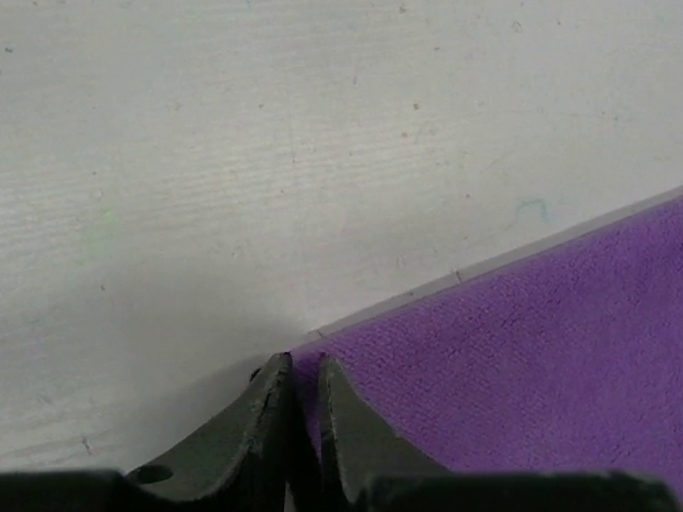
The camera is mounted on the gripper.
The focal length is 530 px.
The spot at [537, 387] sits 17.7 cm from the camera.
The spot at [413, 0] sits 17.3 cm from the camera.
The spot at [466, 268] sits 17.8 cm from the camera.
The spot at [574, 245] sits 18.5 cm from the camera.
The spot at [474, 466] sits 17.1 cm from the camera.
